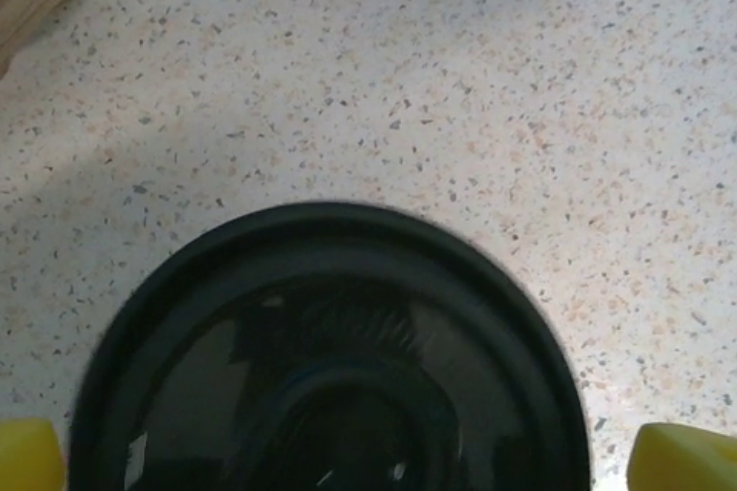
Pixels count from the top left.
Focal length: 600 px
Question: In the gripper's frame of reference, is the round black lid up or down from the jaws' axis, and how much? I need it in mm. Answer in JSON. Count up as positive.
Answer: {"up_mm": 10}

